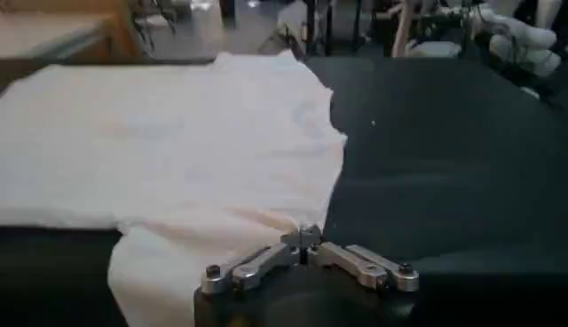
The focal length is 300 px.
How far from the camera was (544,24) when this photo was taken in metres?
1.404
